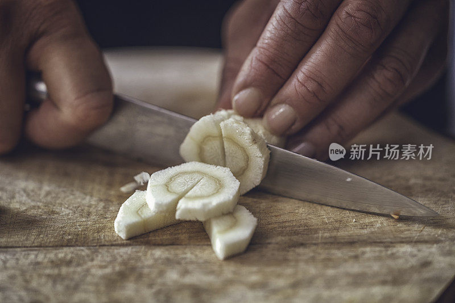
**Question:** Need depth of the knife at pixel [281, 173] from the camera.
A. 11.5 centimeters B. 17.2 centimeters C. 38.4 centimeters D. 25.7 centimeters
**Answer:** D.

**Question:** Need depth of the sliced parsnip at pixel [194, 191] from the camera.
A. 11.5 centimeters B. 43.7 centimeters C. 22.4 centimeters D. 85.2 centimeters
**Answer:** C.

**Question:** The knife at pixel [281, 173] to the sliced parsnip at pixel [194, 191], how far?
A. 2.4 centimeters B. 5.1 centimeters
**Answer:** B.

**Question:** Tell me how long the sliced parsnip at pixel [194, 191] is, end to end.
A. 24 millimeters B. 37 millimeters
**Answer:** B.

